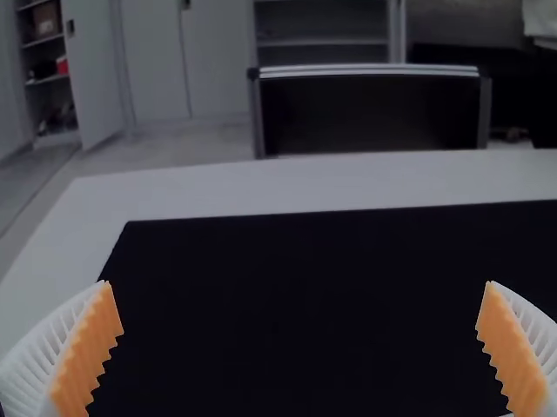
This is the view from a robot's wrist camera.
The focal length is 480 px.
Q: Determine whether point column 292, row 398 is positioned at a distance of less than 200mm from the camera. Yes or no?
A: no
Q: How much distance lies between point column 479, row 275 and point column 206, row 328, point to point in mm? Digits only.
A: 359
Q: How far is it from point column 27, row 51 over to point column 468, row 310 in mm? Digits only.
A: 3983
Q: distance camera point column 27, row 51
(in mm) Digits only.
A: 3182
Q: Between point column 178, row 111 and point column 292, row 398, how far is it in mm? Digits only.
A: 3261
